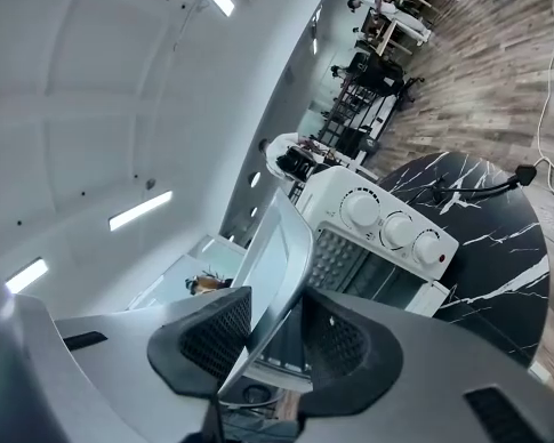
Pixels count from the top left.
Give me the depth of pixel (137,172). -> 2.65m
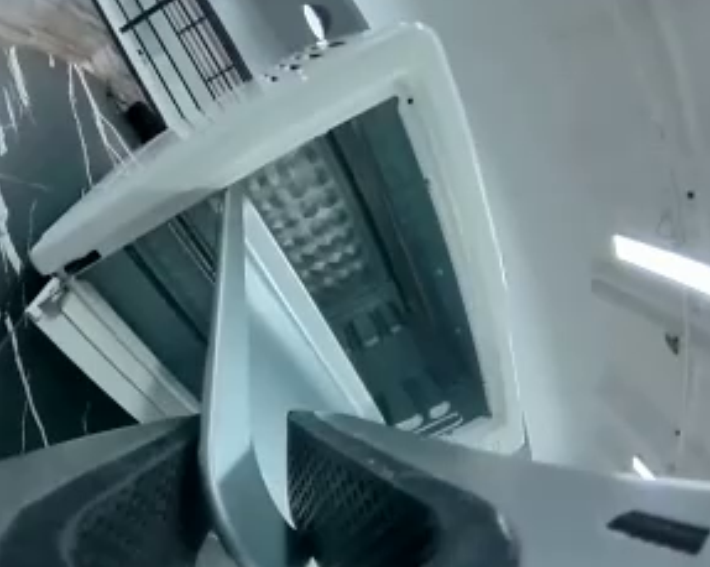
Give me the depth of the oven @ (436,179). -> 0.21m
